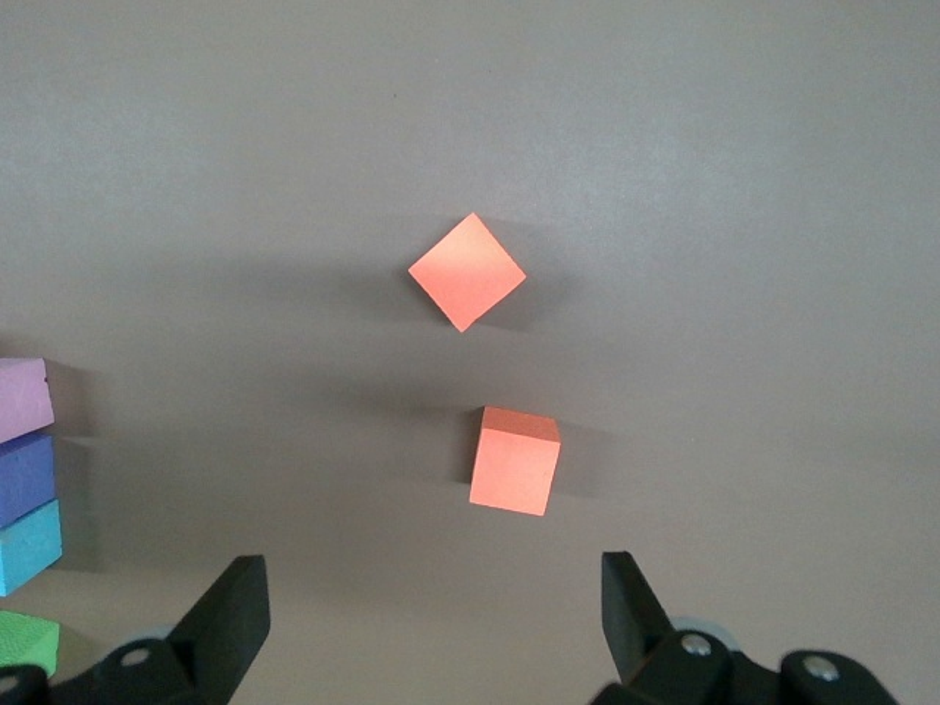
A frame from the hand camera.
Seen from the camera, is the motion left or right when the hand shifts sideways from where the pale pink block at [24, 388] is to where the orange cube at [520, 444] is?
right
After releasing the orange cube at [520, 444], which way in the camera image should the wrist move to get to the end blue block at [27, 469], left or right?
left
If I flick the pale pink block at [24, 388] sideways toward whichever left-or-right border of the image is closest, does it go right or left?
left
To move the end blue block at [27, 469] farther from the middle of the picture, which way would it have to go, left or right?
left
